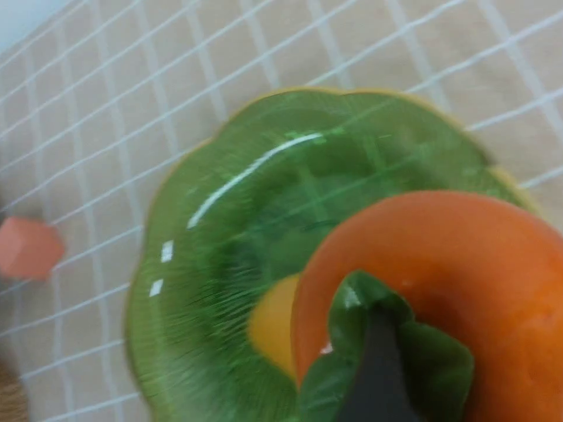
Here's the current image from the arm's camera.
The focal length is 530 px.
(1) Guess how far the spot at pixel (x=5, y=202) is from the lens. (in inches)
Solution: 20.8
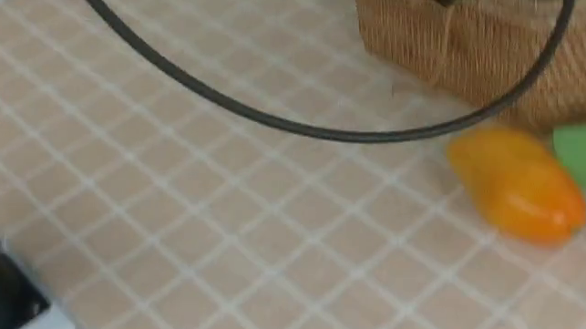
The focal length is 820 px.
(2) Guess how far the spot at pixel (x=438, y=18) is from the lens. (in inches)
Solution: 24.1
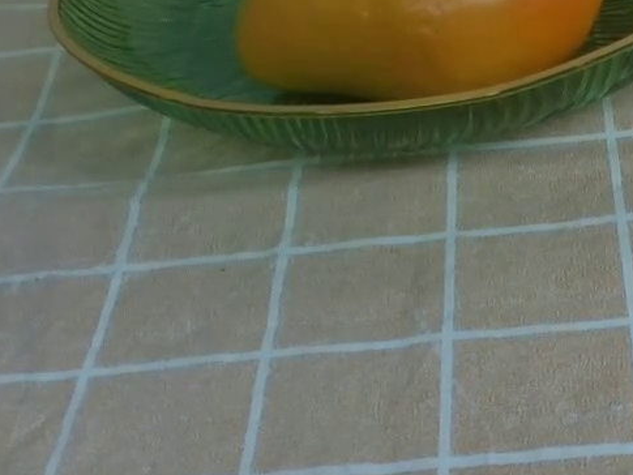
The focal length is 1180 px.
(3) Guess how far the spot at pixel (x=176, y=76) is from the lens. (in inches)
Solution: 16.0
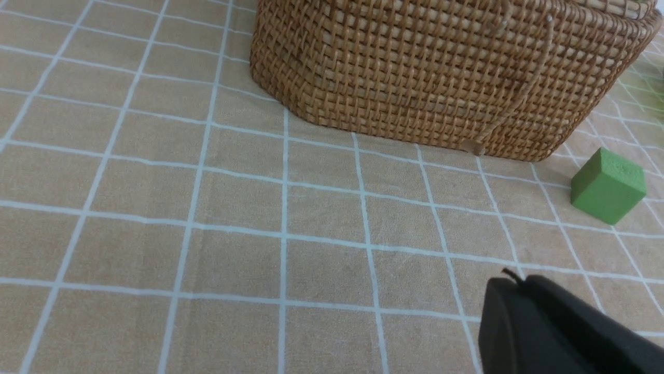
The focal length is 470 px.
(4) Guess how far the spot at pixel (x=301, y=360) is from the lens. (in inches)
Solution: 8.0
